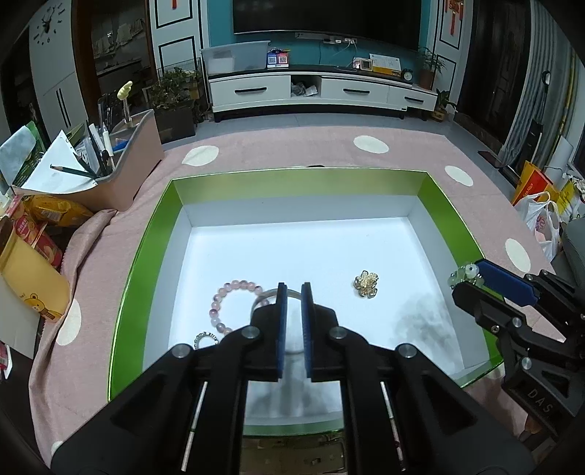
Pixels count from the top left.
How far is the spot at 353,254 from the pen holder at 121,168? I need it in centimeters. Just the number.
33.6

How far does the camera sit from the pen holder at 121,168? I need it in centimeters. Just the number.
24.9

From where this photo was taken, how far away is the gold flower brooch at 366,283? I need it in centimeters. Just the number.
19.4

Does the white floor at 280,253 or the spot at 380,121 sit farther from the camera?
spot at 380,121

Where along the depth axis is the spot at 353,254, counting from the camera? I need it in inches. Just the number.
9.0

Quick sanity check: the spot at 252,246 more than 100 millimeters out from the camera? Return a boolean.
True

